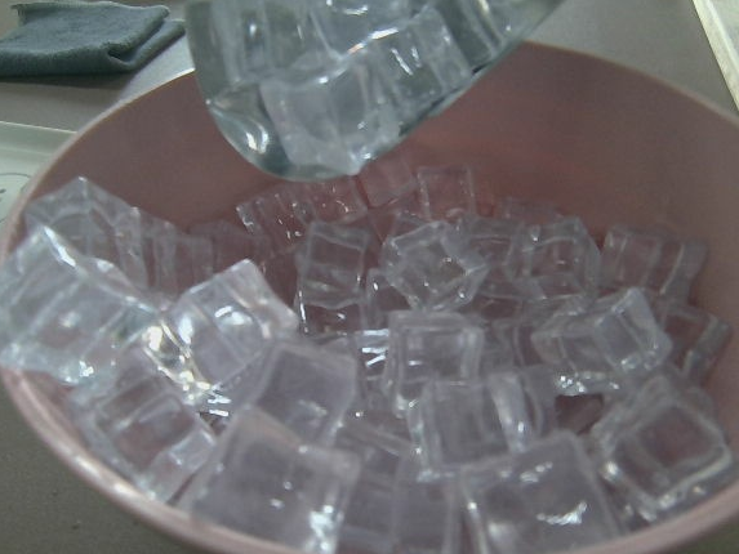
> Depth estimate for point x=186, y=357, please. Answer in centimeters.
Approximately 12.9 centimeters.
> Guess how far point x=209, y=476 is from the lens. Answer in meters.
Estimated at 0.096 meters.
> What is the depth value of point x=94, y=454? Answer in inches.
I'd estimate 4.4 inches.
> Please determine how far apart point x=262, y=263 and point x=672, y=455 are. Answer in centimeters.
~14.4 centimeters
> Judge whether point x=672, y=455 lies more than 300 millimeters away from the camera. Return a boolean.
False
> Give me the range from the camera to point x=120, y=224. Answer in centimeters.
I'd estimate 15.7 centimeters.
